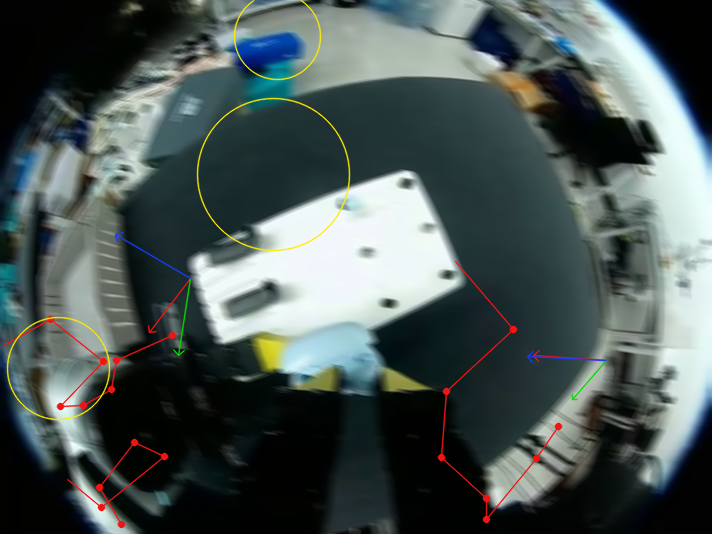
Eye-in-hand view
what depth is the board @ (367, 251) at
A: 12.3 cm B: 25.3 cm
B
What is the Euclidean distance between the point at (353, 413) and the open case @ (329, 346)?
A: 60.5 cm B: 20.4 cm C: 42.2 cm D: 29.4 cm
B
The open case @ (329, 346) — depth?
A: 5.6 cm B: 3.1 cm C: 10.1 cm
C
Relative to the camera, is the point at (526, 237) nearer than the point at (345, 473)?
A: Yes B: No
B
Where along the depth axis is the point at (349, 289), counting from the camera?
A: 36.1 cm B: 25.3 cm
B
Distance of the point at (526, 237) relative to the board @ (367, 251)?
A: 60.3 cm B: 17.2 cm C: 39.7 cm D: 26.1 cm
D
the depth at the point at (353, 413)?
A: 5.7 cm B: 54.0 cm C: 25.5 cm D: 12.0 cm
C
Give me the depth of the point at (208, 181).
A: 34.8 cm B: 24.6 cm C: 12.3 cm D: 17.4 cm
B
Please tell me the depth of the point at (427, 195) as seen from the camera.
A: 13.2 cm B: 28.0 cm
B
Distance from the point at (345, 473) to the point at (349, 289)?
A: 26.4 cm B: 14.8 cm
A
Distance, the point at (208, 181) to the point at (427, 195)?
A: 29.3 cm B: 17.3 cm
A
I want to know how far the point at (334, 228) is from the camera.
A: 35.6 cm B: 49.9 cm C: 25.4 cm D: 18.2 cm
C
